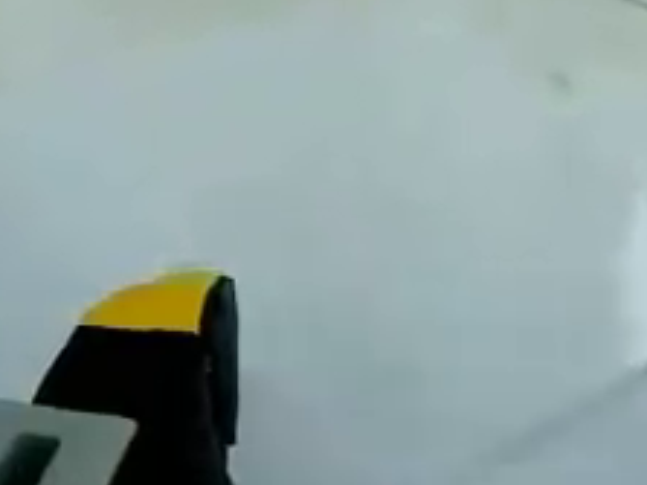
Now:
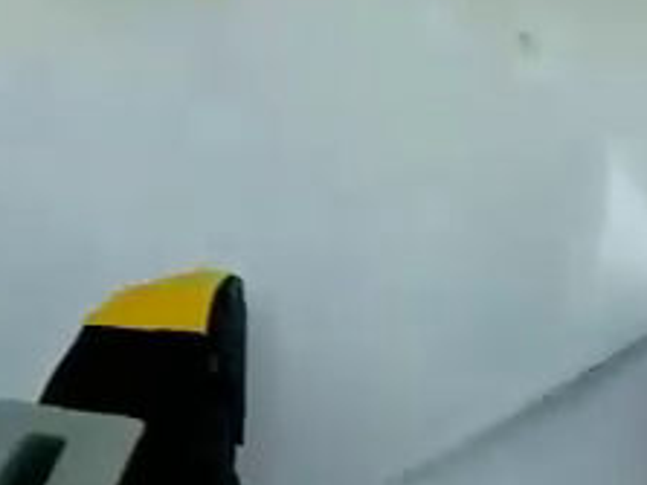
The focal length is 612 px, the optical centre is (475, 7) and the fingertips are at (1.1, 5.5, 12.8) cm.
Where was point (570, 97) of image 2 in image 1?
[596, 136]
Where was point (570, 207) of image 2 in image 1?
[597, 244]
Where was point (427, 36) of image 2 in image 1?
[463, 74]
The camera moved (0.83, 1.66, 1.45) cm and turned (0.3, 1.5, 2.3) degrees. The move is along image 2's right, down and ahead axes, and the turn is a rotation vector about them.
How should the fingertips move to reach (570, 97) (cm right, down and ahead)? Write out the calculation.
Match in image 1: (596, 136)
Lens distortion: too large to triangulate
Depth ≈ 18.6 cm
Right of the camera = (x − centre x) × depth / focal length = (570 − 475) × 18.6 / 612 = 2.9 cm
Down from the camera = (y − centre y) × depth / focal length = (97 − 7) × 18.6 / 612 = 2.7 cm
Offset = (right, down, depth) − fingertips = (2.9, 2.7, 18.6) − (1.1, 5.5, 12.8) = (1.8, -2.8, 5.8) cm
Between the fingers? no
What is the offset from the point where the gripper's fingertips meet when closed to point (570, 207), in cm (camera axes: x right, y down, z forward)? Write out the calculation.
Match in image 1: (597, 244)
Lens distortion: too large to triangulate
Depth ≈ 14.6 cm
Right of the camera ≈ 2.4 cm
Down from the camera ≈ 5.0 cm
Offset = (right, down, depth) − fingertips = (2.4, 5.0, 14.6) − (1.1, 5.5, 12.8) = (1.3, -0.5, 1.8) cm
Between the fingers? no
